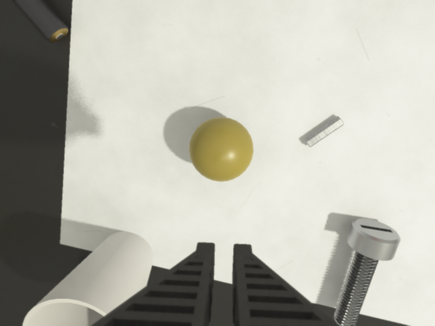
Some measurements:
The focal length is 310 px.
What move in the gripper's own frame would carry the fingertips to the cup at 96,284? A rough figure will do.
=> Left by 9 centimetres, then down by 7 centimetres, then forward by 7 centimetres
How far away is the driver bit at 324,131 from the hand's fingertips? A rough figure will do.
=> 16 centimetres
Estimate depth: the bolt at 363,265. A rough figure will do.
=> 26 centimetres
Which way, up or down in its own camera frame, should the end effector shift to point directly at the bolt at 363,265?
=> Down
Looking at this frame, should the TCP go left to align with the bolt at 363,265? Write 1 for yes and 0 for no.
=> 0
